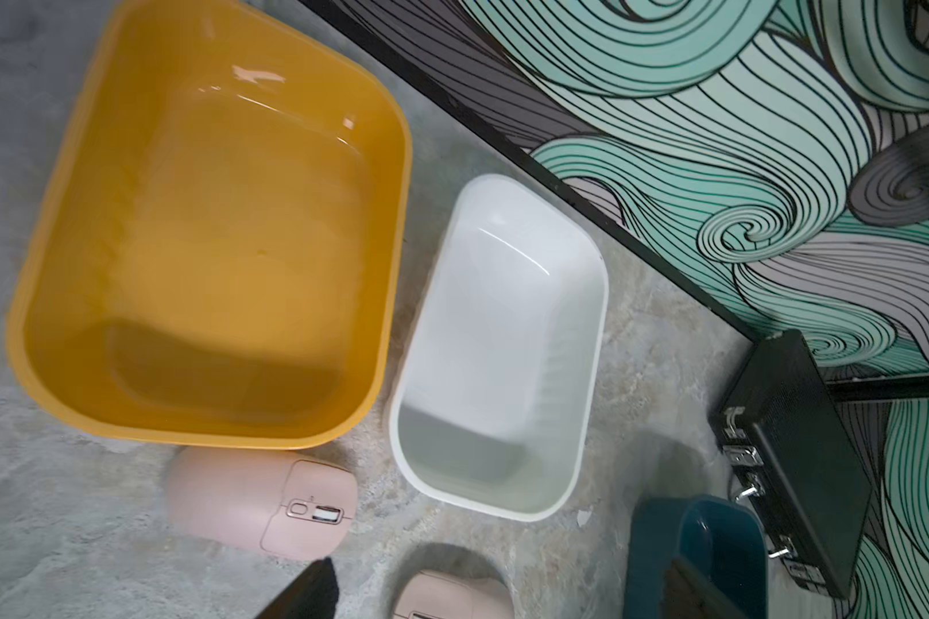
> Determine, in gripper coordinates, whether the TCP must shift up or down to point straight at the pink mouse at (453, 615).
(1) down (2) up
(1)
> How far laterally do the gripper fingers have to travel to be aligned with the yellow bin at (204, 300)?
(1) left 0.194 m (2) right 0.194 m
(1)
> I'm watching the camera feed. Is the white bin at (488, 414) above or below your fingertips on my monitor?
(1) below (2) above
(2)
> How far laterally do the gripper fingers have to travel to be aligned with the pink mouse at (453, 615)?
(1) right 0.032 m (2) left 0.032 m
(2)
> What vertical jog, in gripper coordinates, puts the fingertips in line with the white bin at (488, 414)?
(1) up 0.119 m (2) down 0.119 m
(2)
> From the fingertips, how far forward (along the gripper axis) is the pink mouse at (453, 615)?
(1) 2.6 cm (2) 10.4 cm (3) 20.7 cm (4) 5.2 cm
(2)
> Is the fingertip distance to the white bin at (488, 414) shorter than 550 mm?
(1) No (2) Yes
(2)
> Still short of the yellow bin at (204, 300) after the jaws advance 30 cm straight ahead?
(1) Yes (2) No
(2)
